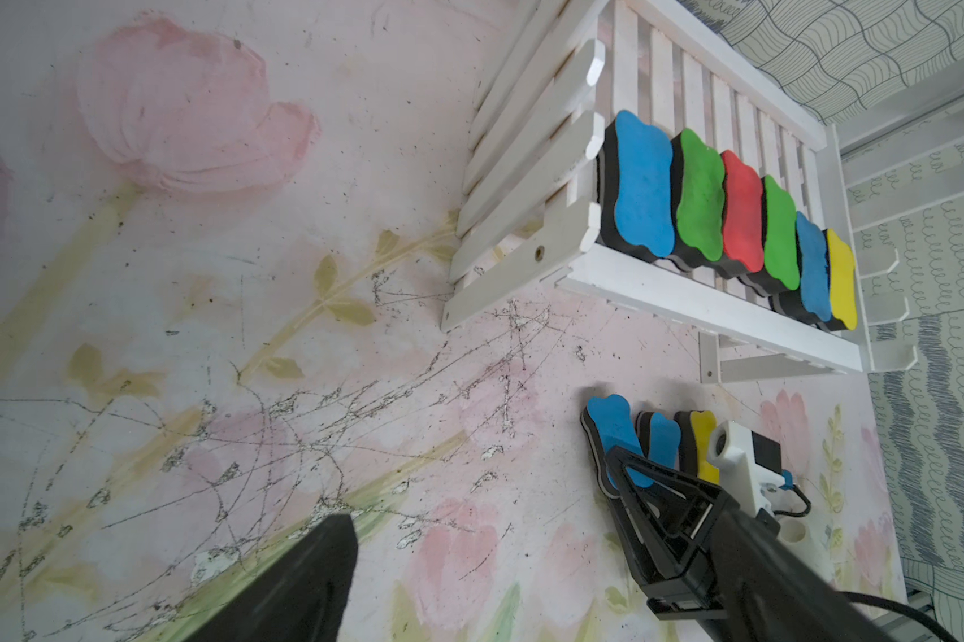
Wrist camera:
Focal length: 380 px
Longest visible extent of the blue-topped felt eraser located at (x=638, y=153)? (Unit: inches)
2.8 in
